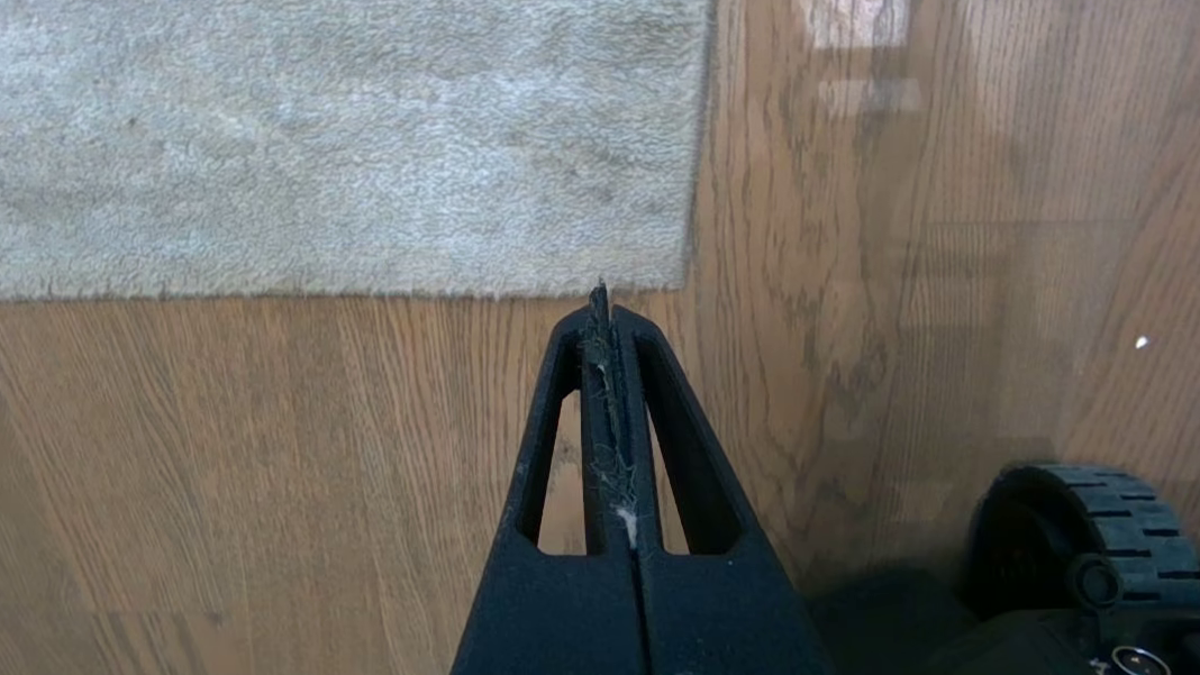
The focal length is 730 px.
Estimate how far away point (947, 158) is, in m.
0.44
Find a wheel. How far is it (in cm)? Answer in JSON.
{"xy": [1063, 511], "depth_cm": 45.1}
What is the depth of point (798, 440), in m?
0.53
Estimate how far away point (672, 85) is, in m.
0.42
